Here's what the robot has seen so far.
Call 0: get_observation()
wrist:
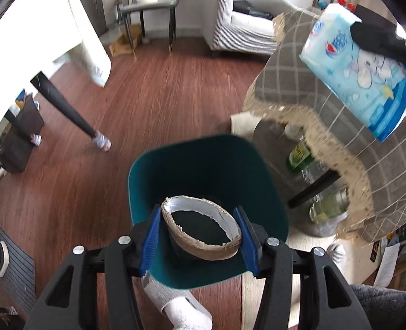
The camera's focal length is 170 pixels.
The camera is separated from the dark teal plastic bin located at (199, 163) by 34cm.
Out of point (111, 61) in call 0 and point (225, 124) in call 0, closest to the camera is point (225, 124) in call 0.
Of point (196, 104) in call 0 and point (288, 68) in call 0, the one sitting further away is point (196, 104) in call 0.
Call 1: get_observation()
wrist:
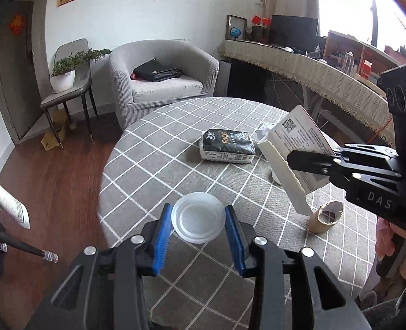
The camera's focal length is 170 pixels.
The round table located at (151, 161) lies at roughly 21cm from the camera.
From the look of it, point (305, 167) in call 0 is 40cm from the camera.
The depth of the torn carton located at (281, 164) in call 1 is 13cm.
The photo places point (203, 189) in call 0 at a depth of 47cm.
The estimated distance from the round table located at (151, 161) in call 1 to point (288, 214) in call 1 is 19cm.
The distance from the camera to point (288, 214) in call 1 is 17cm.
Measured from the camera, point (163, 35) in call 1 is 112cm away.
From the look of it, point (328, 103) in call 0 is 15cm from the camera.
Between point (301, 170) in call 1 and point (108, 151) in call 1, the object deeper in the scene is point (108, 151) in call 1.
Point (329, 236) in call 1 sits 14cm from the camera.
